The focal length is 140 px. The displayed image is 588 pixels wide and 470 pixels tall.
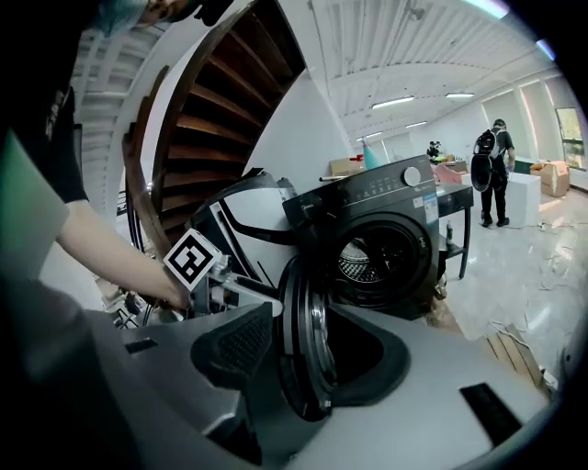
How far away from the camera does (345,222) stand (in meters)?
0.495

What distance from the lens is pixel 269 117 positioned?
152.7 cm

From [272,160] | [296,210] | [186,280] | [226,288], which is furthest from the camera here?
[272,160]

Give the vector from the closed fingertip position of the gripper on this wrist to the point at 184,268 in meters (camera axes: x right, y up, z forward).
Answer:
(-0.146, 0.010, 0.052)

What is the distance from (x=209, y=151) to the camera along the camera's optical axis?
4.033 ft

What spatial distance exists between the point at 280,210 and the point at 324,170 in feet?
4.182

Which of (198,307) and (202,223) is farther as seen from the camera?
(202,223)

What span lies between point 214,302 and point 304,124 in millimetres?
2125

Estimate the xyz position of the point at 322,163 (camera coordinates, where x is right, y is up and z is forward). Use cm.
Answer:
(35.1, 99.0, 172.5)

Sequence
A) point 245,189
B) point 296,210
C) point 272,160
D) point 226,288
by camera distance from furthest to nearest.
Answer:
point 272,160 > point 245,189 > point 296,210 > point 226,288

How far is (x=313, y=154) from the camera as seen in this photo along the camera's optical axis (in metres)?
1.693

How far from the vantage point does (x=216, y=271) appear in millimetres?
190

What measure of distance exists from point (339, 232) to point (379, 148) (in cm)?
683.0

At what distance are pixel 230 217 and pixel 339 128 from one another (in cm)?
194.2

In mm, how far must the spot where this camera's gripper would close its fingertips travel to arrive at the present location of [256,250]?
727

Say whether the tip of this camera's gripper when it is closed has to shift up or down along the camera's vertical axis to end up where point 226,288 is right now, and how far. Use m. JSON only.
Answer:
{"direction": "down", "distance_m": 0.025}

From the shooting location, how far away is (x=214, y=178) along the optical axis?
152.1 centimetres

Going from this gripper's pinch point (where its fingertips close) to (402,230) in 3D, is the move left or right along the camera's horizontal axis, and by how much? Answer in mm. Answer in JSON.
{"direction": "right", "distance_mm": 416}

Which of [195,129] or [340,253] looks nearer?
[340,253]

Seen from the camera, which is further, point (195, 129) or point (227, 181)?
point (227, 181)

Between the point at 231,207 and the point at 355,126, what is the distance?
212.77 inches

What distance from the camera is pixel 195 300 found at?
16.8cm

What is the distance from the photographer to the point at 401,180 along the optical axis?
0.387 m

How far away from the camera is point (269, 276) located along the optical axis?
0.846 meters

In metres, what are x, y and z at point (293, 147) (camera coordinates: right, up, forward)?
(-0.032, 1.217, 1.684)

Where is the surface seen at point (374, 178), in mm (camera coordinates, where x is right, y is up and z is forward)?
(265, 199, 412)

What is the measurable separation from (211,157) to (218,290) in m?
1.651
